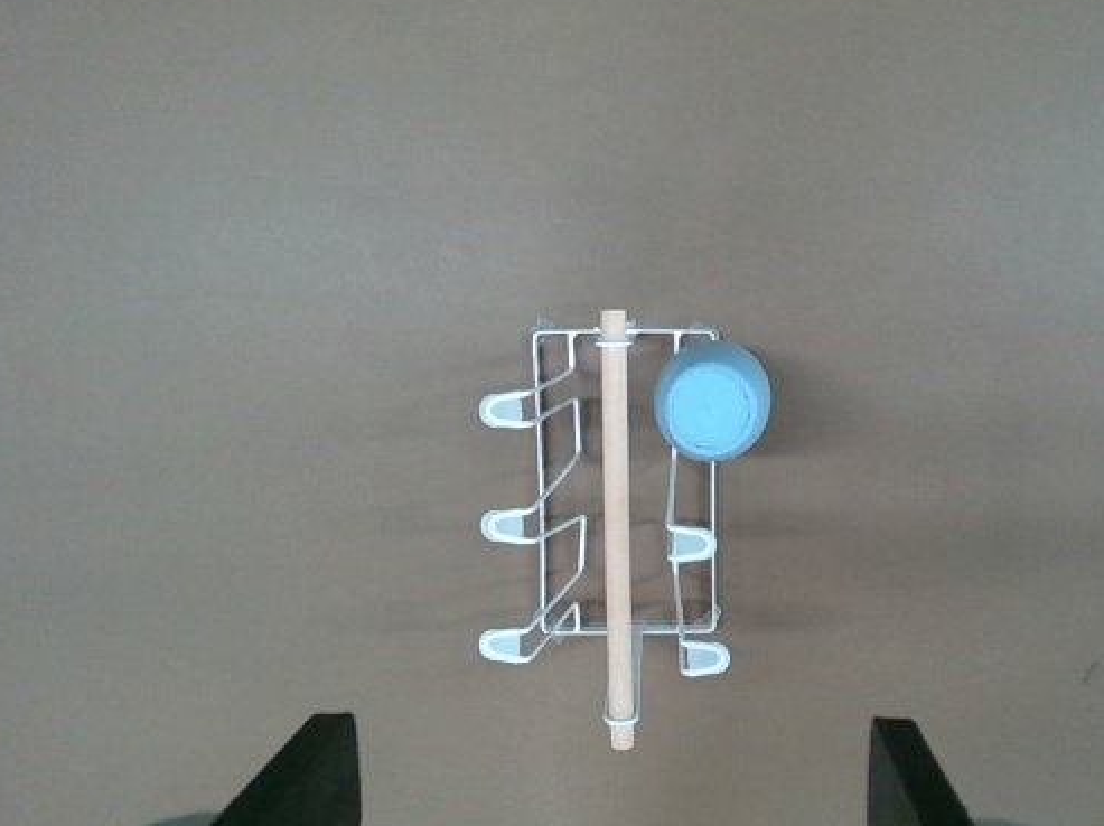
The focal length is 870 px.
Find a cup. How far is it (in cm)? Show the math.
Position in the image: (715, 397)
Edge pixels: (713, 339), (713, 464)
Size in the image = 464 - 339 = 125 px
Real size: about 7.4 cm
Depth = focal length * real size / size in the image = 870 * 7.4 / 125 = 51.5 cm
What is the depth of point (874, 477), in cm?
65.7
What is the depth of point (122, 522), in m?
0.66
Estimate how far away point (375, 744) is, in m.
0.68
